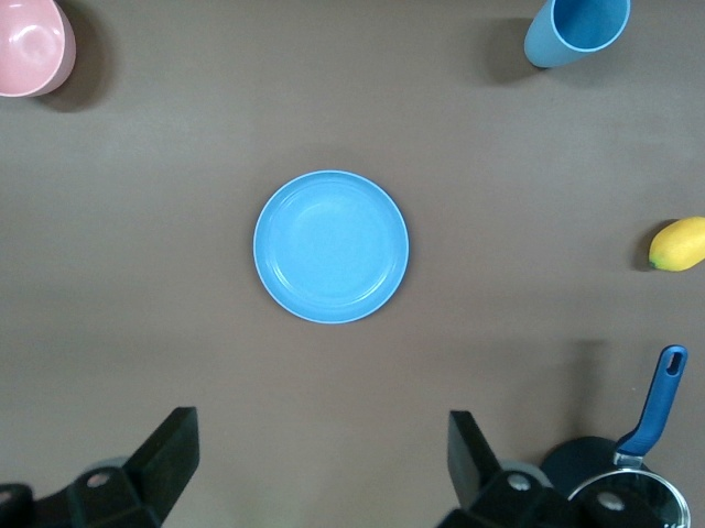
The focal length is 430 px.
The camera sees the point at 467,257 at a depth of 0.574 m.
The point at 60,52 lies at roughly 0.522 m from the camera.
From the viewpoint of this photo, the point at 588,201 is 0.561 m away.
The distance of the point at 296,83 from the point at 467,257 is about 0.317 m.
